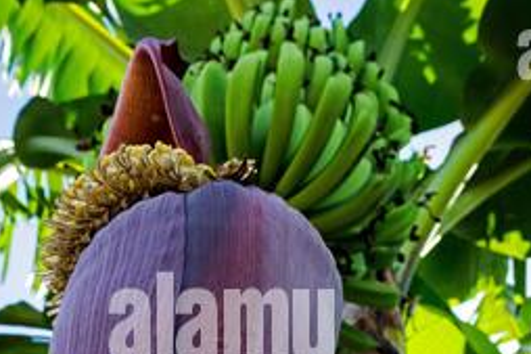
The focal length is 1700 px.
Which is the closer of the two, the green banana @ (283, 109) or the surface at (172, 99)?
The surface at (172, 99).

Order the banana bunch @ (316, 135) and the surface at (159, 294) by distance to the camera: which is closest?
The surface at (159, 294).

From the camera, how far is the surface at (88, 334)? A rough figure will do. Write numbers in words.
One thousand twenty-nine millimetres.

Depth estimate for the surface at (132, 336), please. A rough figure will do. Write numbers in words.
One thousand nineteen millimetres.

